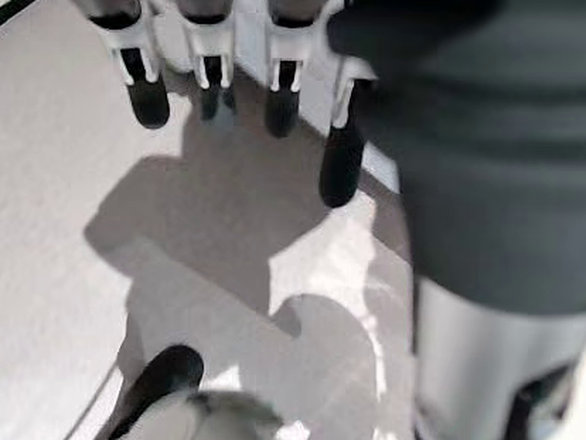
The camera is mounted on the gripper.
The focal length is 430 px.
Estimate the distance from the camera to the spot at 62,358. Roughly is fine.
20 inches
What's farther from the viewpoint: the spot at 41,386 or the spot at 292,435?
the spot at 292,435
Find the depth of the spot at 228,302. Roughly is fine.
24 inches
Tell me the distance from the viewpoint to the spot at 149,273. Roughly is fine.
23 inches
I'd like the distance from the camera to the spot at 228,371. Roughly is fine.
23 inches
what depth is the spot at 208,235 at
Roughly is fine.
24 inches
